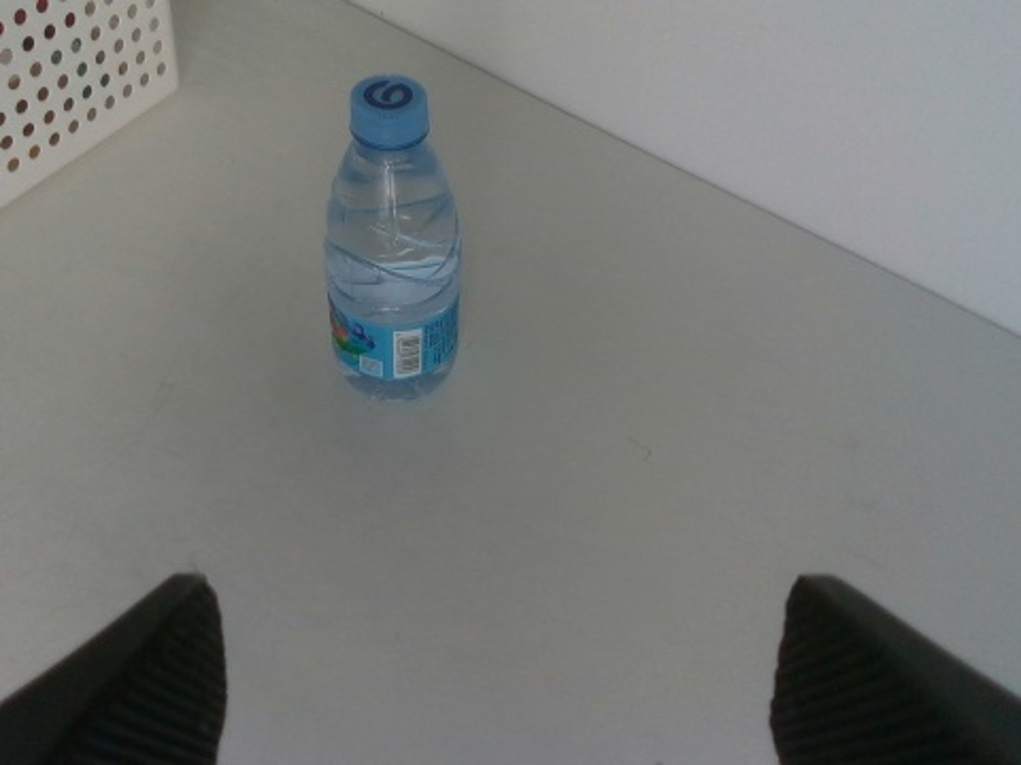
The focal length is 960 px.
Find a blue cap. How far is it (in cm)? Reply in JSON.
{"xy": [386, 96], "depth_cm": 38.5}
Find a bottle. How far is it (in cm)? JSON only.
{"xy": [392, 247], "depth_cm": 40.8}
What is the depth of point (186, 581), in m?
0.112
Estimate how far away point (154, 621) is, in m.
0.100
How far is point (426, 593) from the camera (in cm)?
43.6
